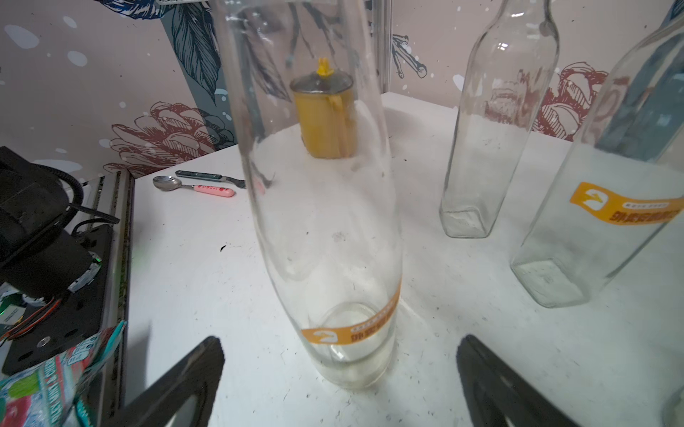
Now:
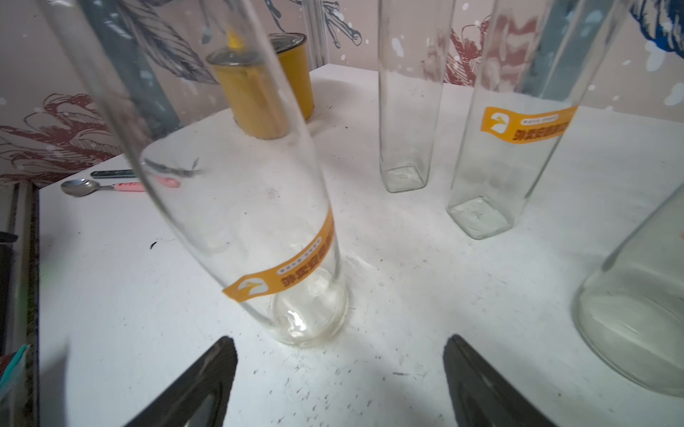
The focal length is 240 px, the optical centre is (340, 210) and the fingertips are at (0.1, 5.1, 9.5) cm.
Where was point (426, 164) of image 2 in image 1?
[492, 214]
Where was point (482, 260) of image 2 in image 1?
[550, 332]
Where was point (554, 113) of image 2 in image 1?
[664, 201]
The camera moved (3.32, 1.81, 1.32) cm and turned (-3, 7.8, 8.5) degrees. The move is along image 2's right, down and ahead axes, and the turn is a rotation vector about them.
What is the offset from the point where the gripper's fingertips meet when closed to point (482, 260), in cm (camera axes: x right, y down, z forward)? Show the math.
In image 1: (550, 332)
Lens distortion: small
Without the rotation = (550, 332) rotated by (3, -7.8, -8.5) degrees = (507, 279)
Parallax in x = 507 − 482 = 25 px
Pixels from centre = 507 − 340 = 167 px
Depth = (focal length × move right − pixels from centre × move ahead) ÷ parallax = (240 × 3.32 − 167 × 1.32) ÷ 25 = (796.8 − 220.44) ÷ 25 = 576.36 ÷ 25 = 23.1 cm
Right of the camera ≈ 13.7 cm
Down from the camera ≈ 4.5 cm
Offset = (right, down, depth) − fingertips = (13.7, 4.5, 23.1) − (0.1, 5.1, 9.5) = (13.6, -0.6, 13.6) cm
Between the fingers? no
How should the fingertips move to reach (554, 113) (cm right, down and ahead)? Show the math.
In image 1: (664, 201)
Lens distortion: small, but non-square pixels can throw off triangulation
Estimated depth ≈ 15.8 cm
Right of the camera ≈ 14.1 cm
Down from the camera ≈ -6.0 cm
Offset = (right, down, depth) − fingertips = (14.1, -6.0, 15.8) − (0.1, 5.1, 9.5) = (14.0, -11.1, 6.3) cm
Between the fingers? no
